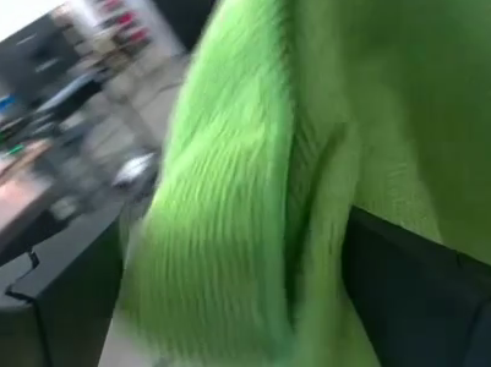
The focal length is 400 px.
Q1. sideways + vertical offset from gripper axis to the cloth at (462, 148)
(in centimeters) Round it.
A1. 7 to the right, 1 up

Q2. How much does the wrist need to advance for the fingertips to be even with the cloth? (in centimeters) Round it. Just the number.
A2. 2

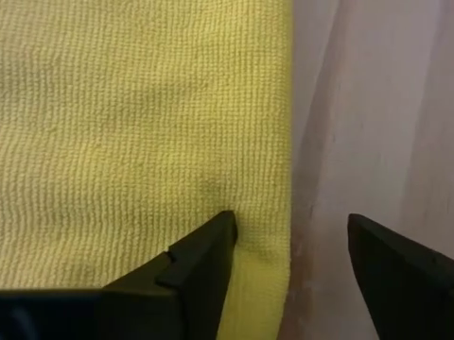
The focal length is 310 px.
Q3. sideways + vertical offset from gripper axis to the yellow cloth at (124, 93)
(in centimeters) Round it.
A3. 6 to the left, 4 up

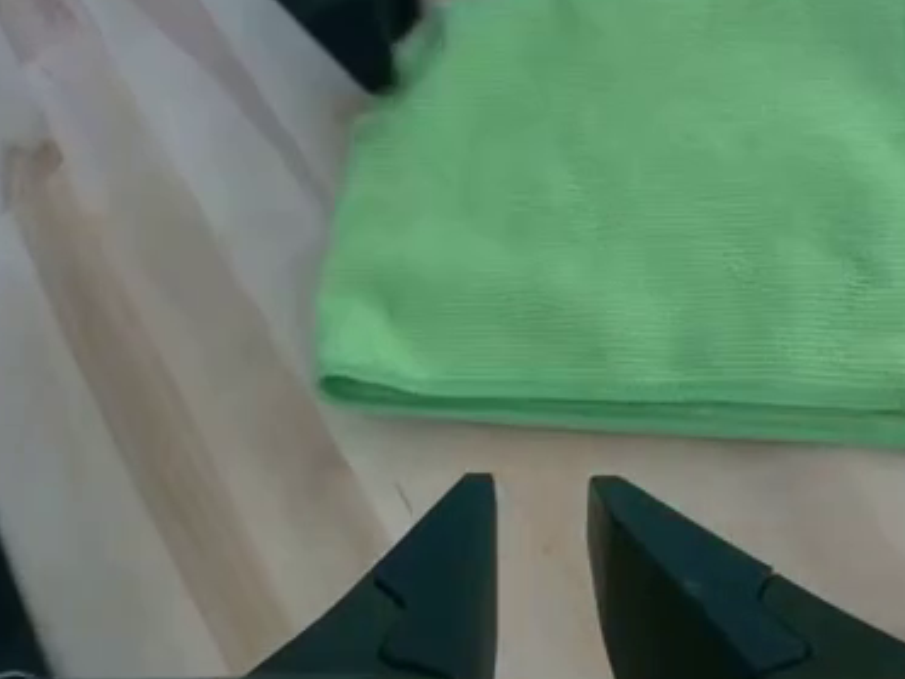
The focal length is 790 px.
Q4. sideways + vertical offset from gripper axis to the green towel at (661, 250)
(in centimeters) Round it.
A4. 5 to the right, 0 up

